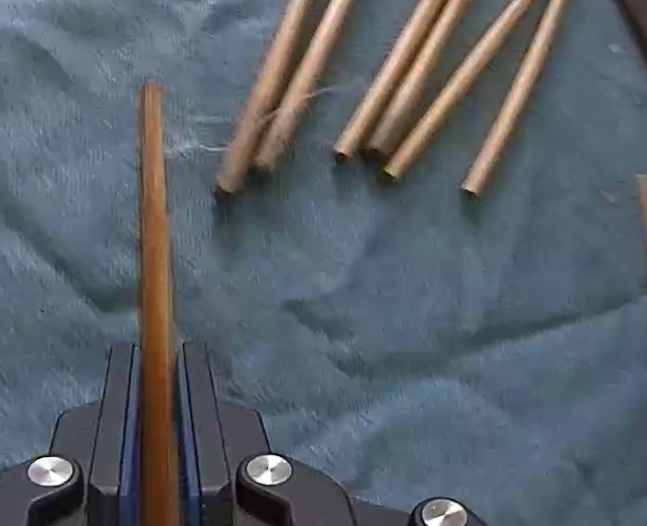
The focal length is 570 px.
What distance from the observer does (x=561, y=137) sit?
23.6cm

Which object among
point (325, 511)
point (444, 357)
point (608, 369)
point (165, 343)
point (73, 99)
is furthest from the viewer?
point (608, 369)

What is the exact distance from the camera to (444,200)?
18.7 cm

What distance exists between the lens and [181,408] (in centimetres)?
9.6

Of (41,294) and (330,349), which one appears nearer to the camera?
(41,294)

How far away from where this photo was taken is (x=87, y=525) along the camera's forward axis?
68 millimetres

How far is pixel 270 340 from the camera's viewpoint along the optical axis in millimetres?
143

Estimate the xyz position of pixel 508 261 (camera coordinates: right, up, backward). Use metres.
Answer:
(0.067, 0.000, -0.194)

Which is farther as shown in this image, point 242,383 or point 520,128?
point 520,128

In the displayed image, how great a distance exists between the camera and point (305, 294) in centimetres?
15.2

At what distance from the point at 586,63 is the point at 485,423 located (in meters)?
0.209

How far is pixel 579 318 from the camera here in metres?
0.206

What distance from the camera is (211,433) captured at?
0.088 m

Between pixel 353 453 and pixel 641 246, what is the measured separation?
18.8 centimetres

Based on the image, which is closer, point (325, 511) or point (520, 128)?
point (325, 511)

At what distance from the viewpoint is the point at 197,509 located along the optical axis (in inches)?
2.87

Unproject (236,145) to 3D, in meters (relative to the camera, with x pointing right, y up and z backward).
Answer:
(-0.024, 0.032, -0.152)

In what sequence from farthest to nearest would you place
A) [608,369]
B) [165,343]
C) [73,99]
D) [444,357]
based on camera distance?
[608,369] > [444,357] > [73,99] > [165,343]

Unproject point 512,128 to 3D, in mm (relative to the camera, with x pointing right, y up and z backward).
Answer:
(80, 52, -219)

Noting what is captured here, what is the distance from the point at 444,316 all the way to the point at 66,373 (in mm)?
111

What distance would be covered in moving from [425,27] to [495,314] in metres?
0.111

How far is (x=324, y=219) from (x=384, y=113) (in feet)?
0.156
